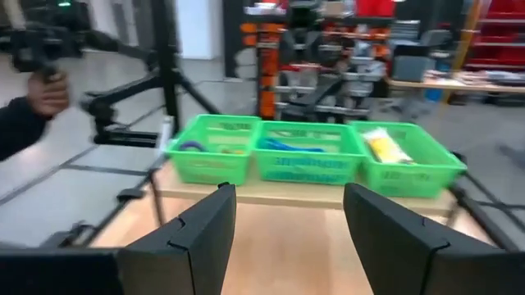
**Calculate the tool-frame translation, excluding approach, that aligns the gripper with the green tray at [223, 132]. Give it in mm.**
left 85 / down 85

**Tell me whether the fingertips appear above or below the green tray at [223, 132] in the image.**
below

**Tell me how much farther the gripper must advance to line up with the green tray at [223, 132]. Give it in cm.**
36.5

